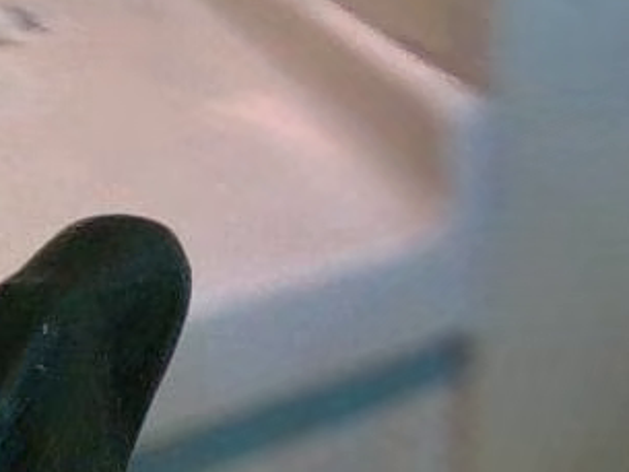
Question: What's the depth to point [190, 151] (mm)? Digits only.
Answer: 273

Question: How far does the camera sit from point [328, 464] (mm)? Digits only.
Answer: 278

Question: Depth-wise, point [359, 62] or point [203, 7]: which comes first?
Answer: point [359, 62]

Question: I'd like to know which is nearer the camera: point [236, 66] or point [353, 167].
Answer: point [353, 167]

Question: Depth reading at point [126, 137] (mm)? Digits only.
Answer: 286

